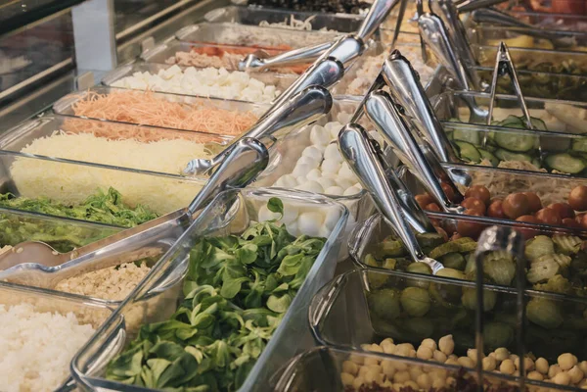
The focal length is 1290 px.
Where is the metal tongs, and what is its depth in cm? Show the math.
Pixel: (382, 188)
Edges: (344, 127), (434, 272)
Size in pixels = √((434 − 344)² + (272 − 127)²) = 171 px
Real size ≈ 20.0 cm
Distance from the camera = focal length × real size ÷ size in pixels = 1290 × 20.0 ÷ 171 = 150.9 cm
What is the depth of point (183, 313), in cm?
139.5
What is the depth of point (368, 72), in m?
2.178
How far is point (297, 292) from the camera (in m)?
1.402
